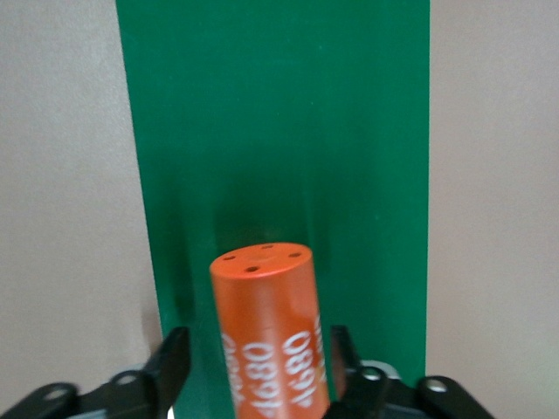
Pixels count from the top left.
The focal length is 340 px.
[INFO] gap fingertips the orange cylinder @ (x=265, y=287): 5 centimetres
